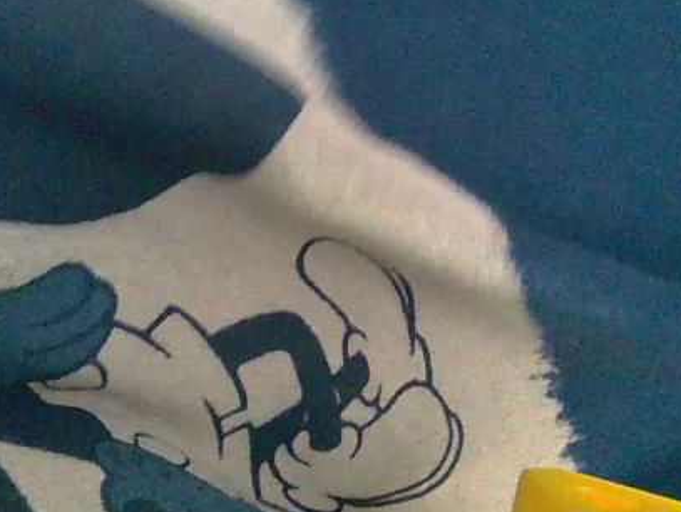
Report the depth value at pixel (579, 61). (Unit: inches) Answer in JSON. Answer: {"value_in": 4.7}
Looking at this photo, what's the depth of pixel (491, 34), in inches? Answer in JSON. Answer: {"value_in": 4.5}
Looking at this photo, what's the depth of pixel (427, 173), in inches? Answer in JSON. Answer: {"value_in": 4.2}
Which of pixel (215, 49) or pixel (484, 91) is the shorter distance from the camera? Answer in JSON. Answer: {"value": "pixel (215, 49)"}
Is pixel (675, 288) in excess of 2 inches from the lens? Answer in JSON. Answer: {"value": true}
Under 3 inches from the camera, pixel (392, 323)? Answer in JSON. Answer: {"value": false}
